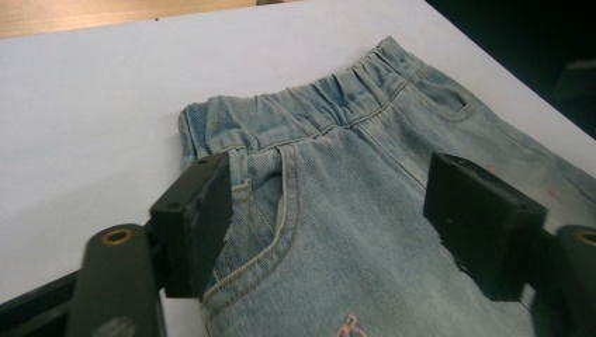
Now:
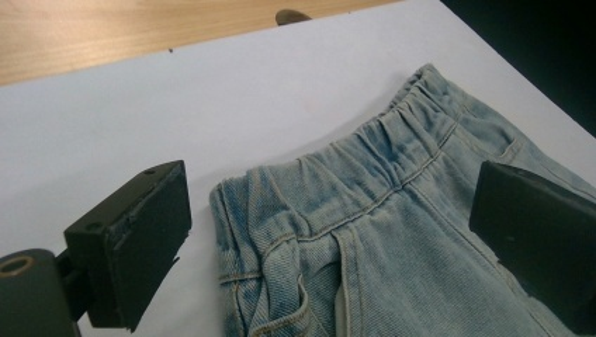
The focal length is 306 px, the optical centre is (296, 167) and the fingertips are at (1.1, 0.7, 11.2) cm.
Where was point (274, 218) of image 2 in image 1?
[227, 132]
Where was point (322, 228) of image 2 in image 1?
[269, 143]
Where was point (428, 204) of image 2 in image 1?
[372, 140]
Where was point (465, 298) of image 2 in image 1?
[397, 211]
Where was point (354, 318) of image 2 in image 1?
[291, 210]
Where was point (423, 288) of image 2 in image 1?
[360, 202]
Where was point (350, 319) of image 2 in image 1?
[287, 210]
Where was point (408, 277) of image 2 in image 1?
[347, 192]
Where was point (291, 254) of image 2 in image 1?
[239, 158]
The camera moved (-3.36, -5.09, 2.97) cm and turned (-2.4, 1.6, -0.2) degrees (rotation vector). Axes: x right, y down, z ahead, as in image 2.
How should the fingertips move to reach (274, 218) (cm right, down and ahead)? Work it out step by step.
Match in image 1: (227, 132)
Lens distortion: small
Corrected for the turn = (227, 132) rotated by (2.4, -1.6, 0.2) degrees = (218, 118)
Shift in y = 118 − 218 = -100 px
Pixels from centre = 118 − 167 = -49 px
Depth = (focal length × move down − pixels from centre × move ahead) / shift = (306 × (-5.09) − (-49) × 2.97) / (-100) = (-1557.54 − (-145.53)) / (-100) = -1412.01 / (-100) = 14.1 cm
Right of the camera = (x − centre x) × depth / focal length = (274 − 296) × 14.1 / 306 = -1.0 cm
Down from the camera = (y − centre y) × depth / focal length = (218 − 167) × 14.1 / 306 = 2.4 cm
Offset = (right, down, depth) − fingertips = (-1.0, 2.4, 14.1) − (1.1, 0.7, 11.2) = (-2.1, 1.7, 2.9) cm
If I closed now, would that point be between the fingertips? no
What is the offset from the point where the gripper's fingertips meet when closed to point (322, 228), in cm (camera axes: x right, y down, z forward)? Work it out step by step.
Match in image 1: (269, 143)
Lens distortion: small
Corrected for the turn = (269, 143) rotated by (2.4, -1.6, 0.2) degrees = (260, 130)
Shift in y = 130 − 228 = -98 px
Pixels from centre = 130 − 167 = -37 px
Depth = (focal length × move down − pixels from centre × move ahead) / shift = (306 × (-5.09) − (-37) × 2.97) / (-98) = (-1557.54 − (-109.89)) / (-98) = -1447.65 / (-98) = 14.8 cm
Right of the camera = (x − centre x) × depth / focal length = (322 − 296) × 14.8 / 306 = 1.3 cm
Down from the camera = (y − centre y) × depth / focal length = (228 − 167) × 14.8 / 306 = 3.0 cm
Offset = (right, down, depth) − fingertips = (1.3, 3.0, 14.8) − (1.1, 0.7, 11.2) = (0.2, 2.3, 3.6) cm
If I closed now, would that point be between the fingertips? no
